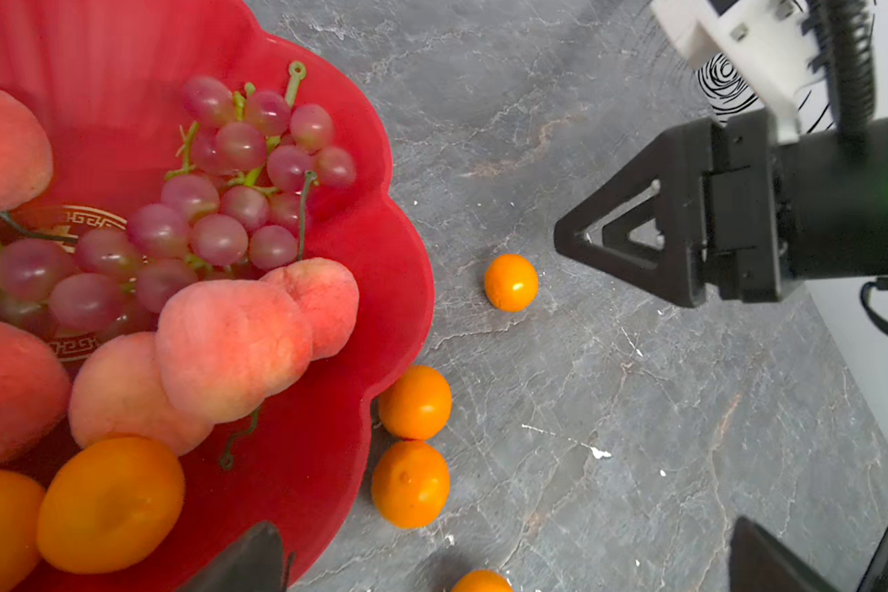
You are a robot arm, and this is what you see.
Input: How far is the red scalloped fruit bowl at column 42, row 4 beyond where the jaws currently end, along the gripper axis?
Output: 14.7 cm.
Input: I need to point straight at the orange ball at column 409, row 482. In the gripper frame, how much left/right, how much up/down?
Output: Left 3.9 cm, down 6.6 cm.
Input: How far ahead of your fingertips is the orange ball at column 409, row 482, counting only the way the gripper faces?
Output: 7.2 cm.
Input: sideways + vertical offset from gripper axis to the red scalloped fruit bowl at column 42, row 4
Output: Left 18.0 cm, up 9.7 cm.
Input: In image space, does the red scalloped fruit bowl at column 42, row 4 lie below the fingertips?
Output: No.
